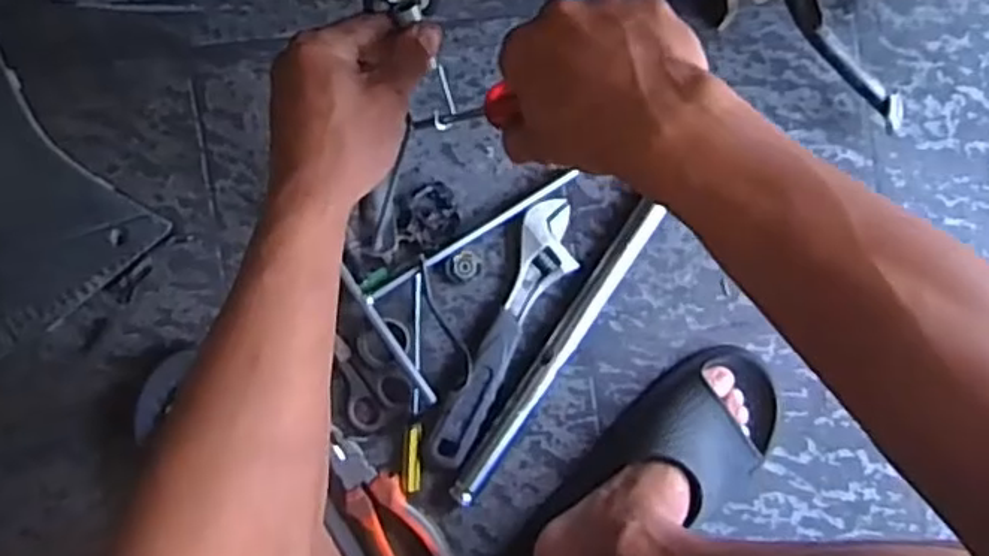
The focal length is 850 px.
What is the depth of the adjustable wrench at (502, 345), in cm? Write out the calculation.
Edge pixels: (568, 199), (450, 469)
Actual size across the line of sight ≈ 25.3 cm
Apparent size = √((568 - 450)² + (469 - 199)²) = 295 px
Distance from the camera = focal length · actual size / apparent size = 850 · 25.3 / 295 = 72.9 cm
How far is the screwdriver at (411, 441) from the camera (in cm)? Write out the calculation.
Edge pixels: (412, 389), (411, 494)
Actual size across the line of sight ≈ 8.9 cm
Apparent size = √((412 - 411)² + (494 - 389)²) = 105 px
Distance from the camera = focal length · actual size / apparent size = 850 · 8.9 / 105 = 72.0 cm
